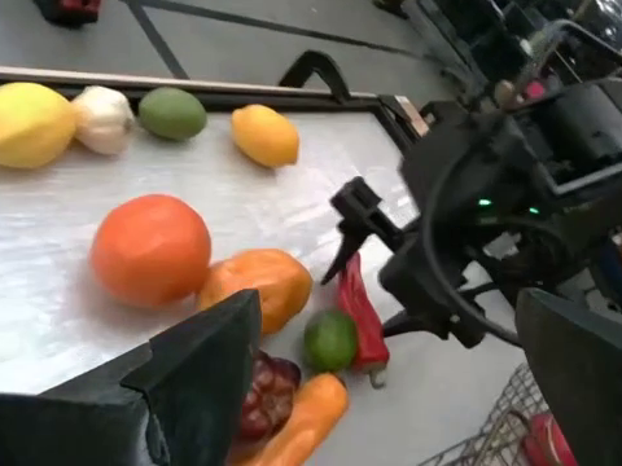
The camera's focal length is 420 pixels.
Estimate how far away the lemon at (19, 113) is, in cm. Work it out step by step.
Actual size ≈ 5.4 cm
Opposite edges: (19, 83), (19, 167)
Apparent size = 167 − 83 = 84 px
Distance = focal length × actual size ÷ apparent size = 420 × 5.4 ÷ 84 = 27.0 cm
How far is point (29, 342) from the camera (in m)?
0.239
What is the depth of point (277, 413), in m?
0.234
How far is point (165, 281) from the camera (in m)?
0.251
